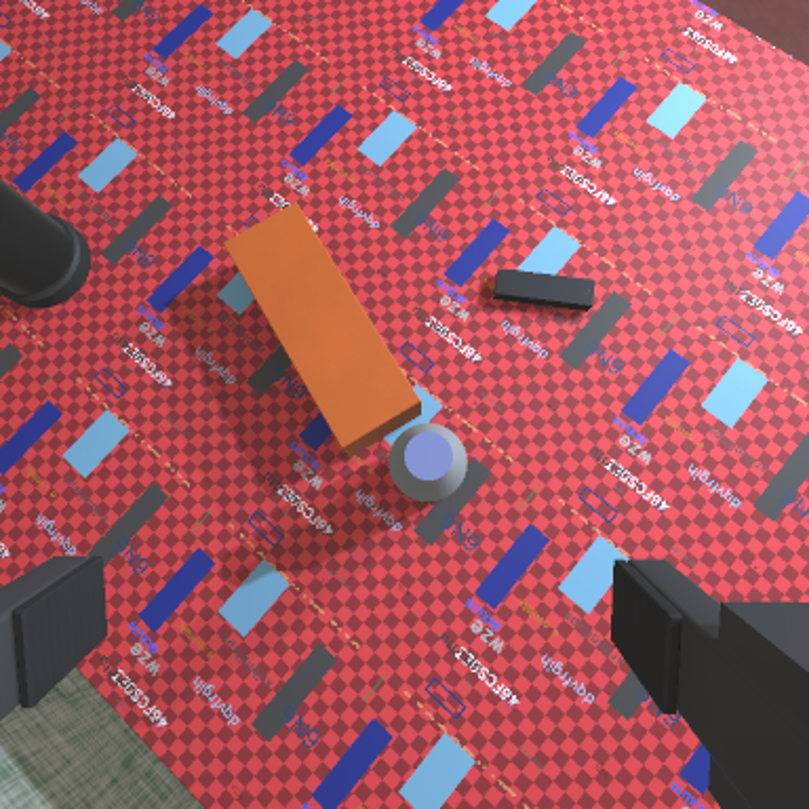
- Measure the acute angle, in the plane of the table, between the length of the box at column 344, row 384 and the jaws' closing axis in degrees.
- 59°
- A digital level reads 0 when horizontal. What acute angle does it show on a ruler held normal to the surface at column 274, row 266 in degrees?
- 90°
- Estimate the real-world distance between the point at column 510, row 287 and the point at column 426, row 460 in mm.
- 214 mm
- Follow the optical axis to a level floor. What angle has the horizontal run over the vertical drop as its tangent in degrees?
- 12°
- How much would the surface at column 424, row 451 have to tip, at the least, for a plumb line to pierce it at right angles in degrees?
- 0°
